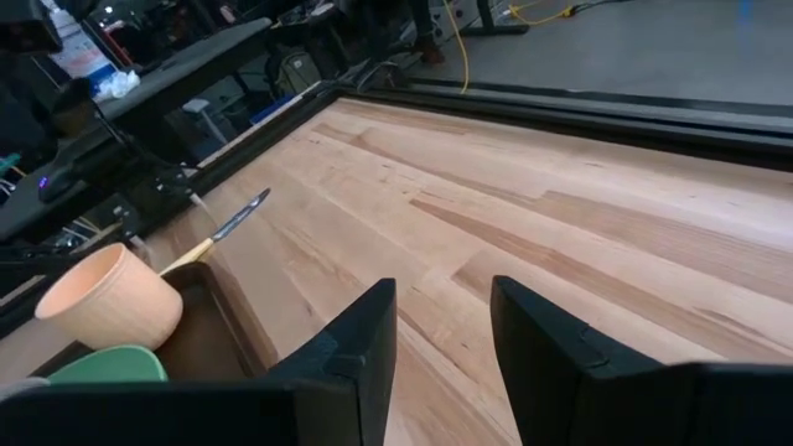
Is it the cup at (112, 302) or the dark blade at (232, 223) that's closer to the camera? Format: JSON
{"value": "cup"}
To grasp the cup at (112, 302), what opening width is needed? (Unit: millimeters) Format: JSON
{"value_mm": 114}
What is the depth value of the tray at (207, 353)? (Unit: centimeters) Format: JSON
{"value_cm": 35.8}
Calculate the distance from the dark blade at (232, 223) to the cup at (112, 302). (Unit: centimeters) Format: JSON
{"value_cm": 20.3}
